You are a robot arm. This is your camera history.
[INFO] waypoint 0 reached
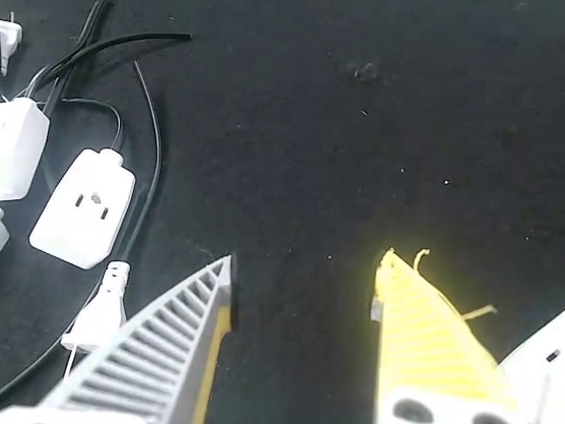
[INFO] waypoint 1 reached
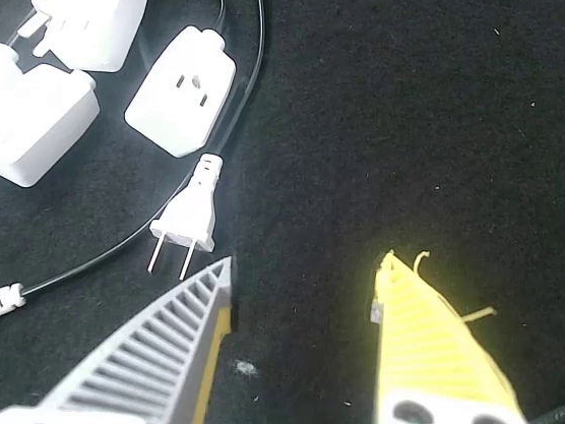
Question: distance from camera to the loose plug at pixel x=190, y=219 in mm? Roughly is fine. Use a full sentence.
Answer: The estimated depth of the loose plug at pixel x=190, y=219 from the camera is 175 mm.

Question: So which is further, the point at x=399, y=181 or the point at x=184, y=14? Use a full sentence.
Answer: In this photo, of the point at x=399, y=181 and the point at x=184, y=14, the more distant one is the point at x=184, y=14.

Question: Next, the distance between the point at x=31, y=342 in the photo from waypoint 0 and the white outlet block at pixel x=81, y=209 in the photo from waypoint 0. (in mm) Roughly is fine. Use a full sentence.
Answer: As the crow flies, the point at x=31, y=342 in the photo from waypoint 0 to the white outlet block at pixel x=81, y=209 in the photo from waypoint 0 is 59 mm.

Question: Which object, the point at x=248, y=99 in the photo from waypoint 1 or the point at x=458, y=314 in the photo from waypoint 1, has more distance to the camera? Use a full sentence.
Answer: Comparing the point at x=248, y=99 in the photo from waypoint 1 with the point at x=458, y=314 in the photo from waypoint 1, the object at greater depth is the point at x=248, y=99 in the photo from waypoint 1.

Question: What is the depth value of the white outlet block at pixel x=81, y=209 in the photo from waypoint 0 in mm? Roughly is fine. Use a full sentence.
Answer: From the look of it, the white outlet block at pixel x=81, y=209 in the photo from waypoint 0 is 201 mm from the camera.

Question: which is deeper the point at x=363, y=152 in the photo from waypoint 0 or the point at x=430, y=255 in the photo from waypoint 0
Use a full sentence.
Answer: In terms of distance to the camera, between the point at x=363, y=152 in the photo from waypoint 0 and the point at x=430, y=255 in the photo from waypoint 0 the larger belongs to the point at x=363, y=152 in the photo from waypoint 0.

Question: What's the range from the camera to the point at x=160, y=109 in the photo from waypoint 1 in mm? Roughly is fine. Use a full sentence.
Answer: From where the picture was taken, the point at x=160, y=109 in the photo from waypoint 1 is about 179 mm away.

